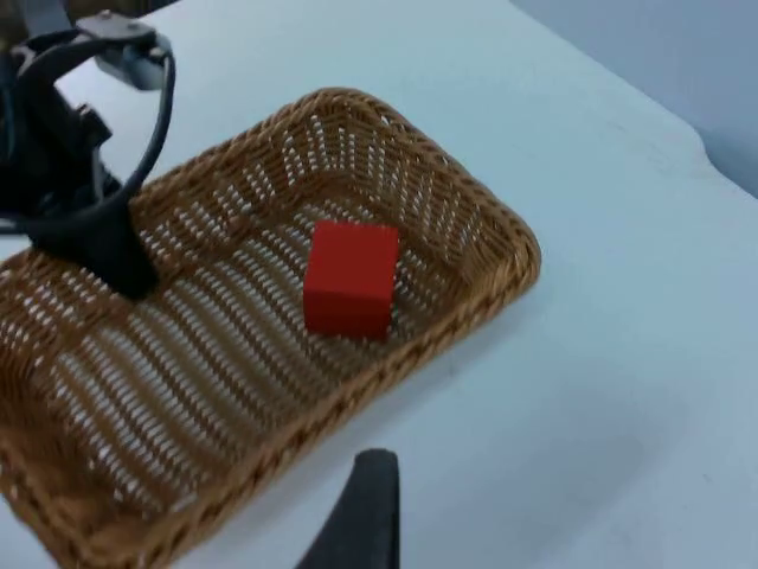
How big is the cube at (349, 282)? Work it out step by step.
Actual size ≈ 8.5 cm
Opposite edges: (343, 336), (356, 223)
Size in the image = sqrt((356 - 343)^2 + (336 - 223)^2) = 114 px
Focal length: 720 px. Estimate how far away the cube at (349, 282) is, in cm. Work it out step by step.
Distance = focal length * actual size / size in the image = 720 * 8.5 / 114 = 53.7 cm
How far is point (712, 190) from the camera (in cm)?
66.4
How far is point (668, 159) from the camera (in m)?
0.686
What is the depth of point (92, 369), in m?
0.534
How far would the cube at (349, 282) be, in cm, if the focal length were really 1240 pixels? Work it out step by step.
Distance = focal length * actual size / size in the image = 1240 * 8.5 / 114 = 92.5 cm
